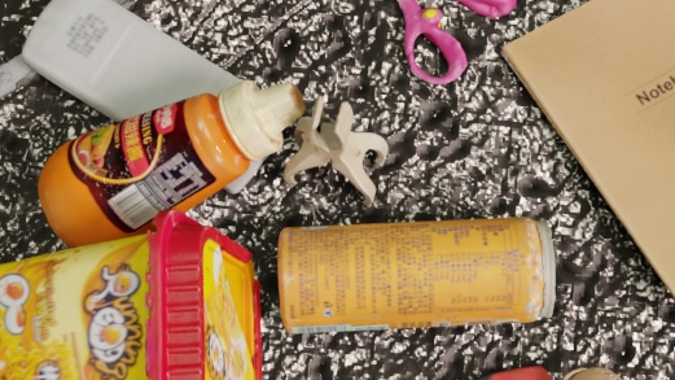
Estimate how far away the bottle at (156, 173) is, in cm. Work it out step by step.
Edges: (40, 201), (304, 111)
Actual size: about 14.8 cm
Apparent size = sqrt((304 - 40)^2 + (201 - 111)^2) = 279 px
Focal length: about 1190 px
Distance = focal length * actual size / apparent size = 1190 * 14.8 / 279 = 63.1 cm
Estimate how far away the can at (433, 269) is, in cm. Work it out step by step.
Edges: (278, 281), (555, 269)
Actual size: about 15.1 cm
Apparent size = sqrt((555 - 278)^2 + (281 - 269)^2) = 277 px
Distance = focal length * actual size / apparent size = 1190 * 15.1 / 277 = 64.9 cm
